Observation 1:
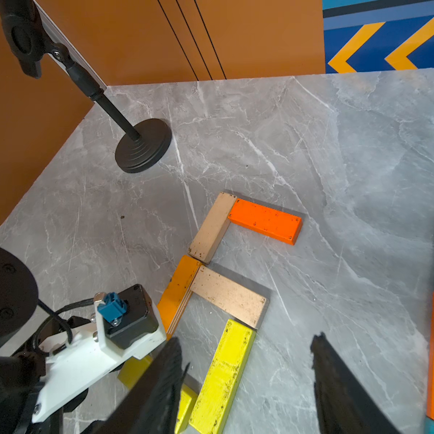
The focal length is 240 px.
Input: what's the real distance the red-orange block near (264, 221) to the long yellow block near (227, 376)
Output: 15.2 cm.
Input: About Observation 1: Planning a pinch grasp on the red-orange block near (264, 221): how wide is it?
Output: 3.2 cm.
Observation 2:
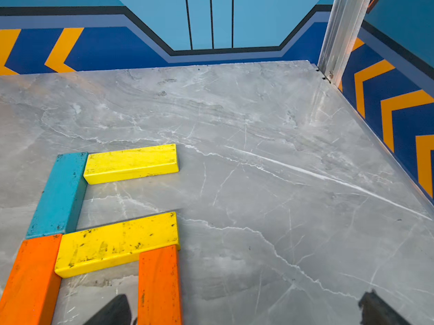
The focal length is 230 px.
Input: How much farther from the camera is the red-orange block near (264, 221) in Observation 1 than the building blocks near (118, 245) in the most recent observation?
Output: 10.4 cm.
